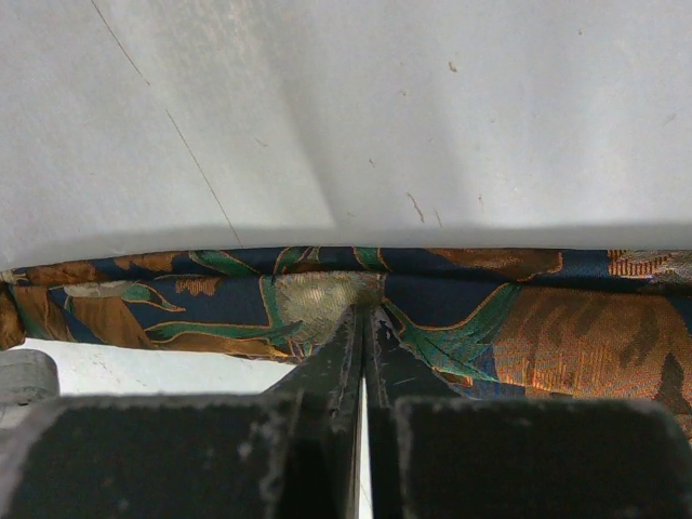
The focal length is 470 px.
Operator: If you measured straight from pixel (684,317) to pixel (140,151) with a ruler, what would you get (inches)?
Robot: The distance separating pixel (684,317) and pixel (140,151) is roughly 6.7 inches.
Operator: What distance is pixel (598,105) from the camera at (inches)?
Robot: From the lens, pixel (598,105) is about 4.0 inches away.
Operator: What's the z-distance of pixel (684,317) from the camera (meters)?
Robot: Pixel (684,317) sits 0.102 meters from the camera.
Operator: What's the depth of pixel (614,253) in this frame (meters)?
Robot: The depth of pixel (614,253) is 0.110 meters.
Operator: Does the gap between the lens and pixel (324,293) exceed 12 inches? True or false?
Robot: false
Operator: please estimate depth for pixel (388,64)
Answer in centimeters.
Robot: The estimated depth of pixel (388,64) from the camera is 11.7 centimeters.
